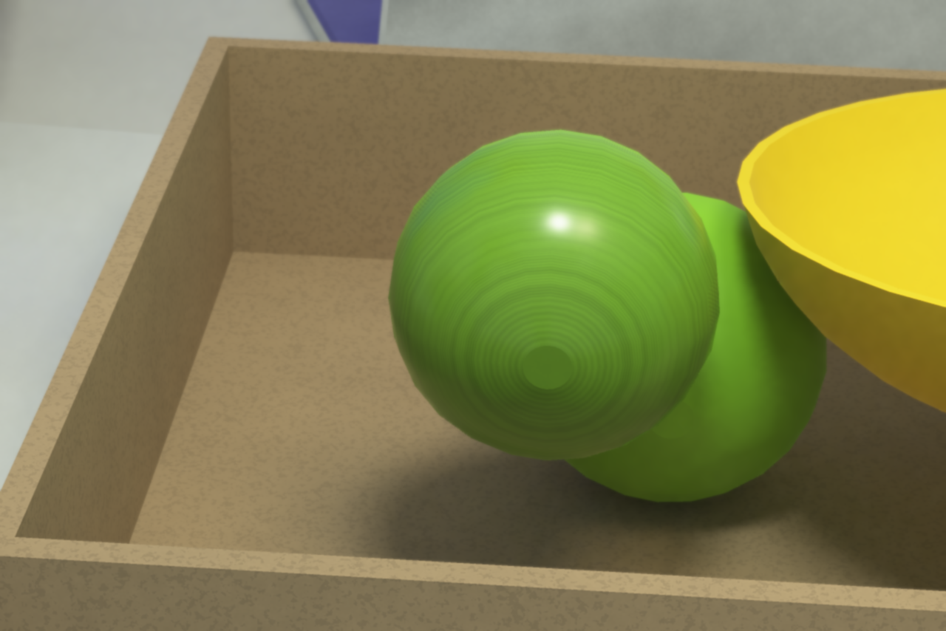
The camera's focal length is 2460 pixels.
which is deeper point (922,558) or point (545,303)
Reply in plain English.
Point (922,558), I'd say.

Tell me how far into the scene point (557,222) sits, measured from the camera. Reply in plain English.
55.8 cm, roughly.

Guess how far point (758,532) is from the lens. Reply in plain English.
Looks like 66.2 cm.

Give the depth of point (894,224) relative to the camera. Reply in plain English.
I'd say 68.5 cm.

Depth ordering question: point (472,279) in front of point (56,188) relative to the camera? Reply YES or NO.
YES

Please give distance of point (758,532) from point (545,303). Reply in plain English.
Just about 13.6 cm.

